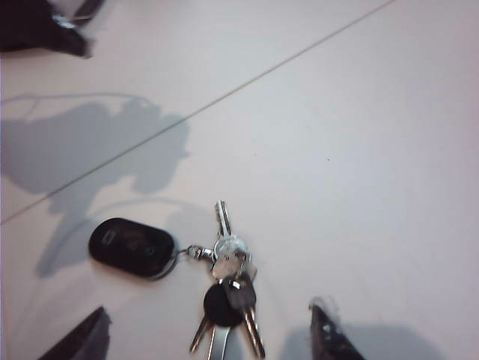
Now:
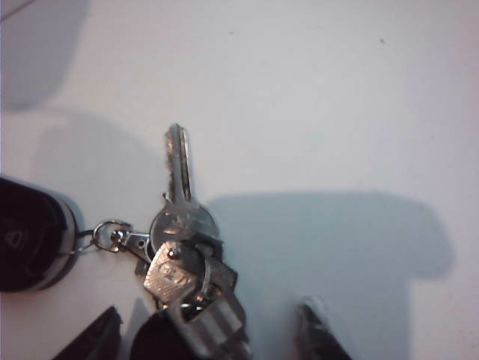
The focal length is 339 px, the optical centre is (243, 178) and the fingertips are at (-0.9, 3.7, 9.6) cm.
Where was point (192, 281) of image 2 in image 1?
[234, 271]
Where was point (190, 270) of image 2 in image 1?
[233, 266]
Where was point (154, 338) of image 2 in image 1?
[216, 294]
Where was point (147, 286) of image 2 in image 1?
[214, 272]
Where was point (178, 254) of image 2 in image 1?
[228, 258]
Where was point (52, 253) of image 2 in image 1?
[168, 257]
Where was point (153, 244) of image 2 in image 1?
[215, 254]
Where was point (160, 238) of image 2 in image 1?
[219, 251]
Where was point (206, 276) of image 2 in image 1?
[241, 268]
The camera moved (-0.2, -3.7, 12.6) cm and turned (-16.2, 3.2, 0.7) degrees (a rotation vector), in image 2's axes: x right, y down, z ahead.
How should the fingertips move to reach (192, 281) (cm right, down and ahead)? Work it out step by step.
In image 1: (234, 271)
Lens distortion: small
Without the rotation = (234, 271) rotated by (16.2, -3.2, -0.7) degrees = (216, 173)
Parallax in y = 173 - 281 = -108 px
Pixels from centre = 173 - 178 = -5 px
Depth = (focal length * move down - pixels from centre * move ahead) / parallax = (339 * (-3.7) - (-5) * 12.6) / (-108) = (-1254.3 - (-63)) / (-108) = -1191.3 / (-108) = 11.0 cm
Right of the camera = (x - centre x) * depth / focal length = (192 - 243) * 11.0 / 339 = -1.7 cm
Down from the camera = (y - centre y) * depth / focal length = (281 - 178) * 11.0 / 339 = 3.3 cm
Offset = (right, down, depth) - fingertips = (-1.7, 3.3, 11.0) - (-0.9, 3.7, 9.6) = (-0.8, -0.4, 1.4) cm
Is that point where the fingertips would close? maybe
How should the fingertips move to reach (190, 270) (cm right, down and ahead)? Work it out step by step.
In image 1: (233, 266)
Lens distortion: small
Without the rotation = (233, 266) rotated by (16.2, -3.2, -0.7) degrees = (215, 169)
Parallax in y = 169 - 270 = -101 px
Pixels from centre = 169 - 178 = -9 px
Depth = (focal length * move down - pixels from centre * move ahead) / parallax = (339 * (-3.7) - (-9) * 12.6) / (-101) = (-1254.3 - (-113.4)) / (-101) = -1140.9 / (-101) = 11.3 cm
Right of the camera = (x - centre x) * depth / focal length = (190 - 243) * 11.3 / 339 = -1.8 cm
Down from the camera = (y - centre y) * depth / focal length = (270 - 178) * 11.3 / 339 = 3.1 cm
Offset = (right, down, depth) - fingertips = (-1.8, 3.1, 11.3) - (-0.9, 3.7, 9.6) = (-0.9, -0.6, 1.7) cm
Is that point where the fingertips would close? no
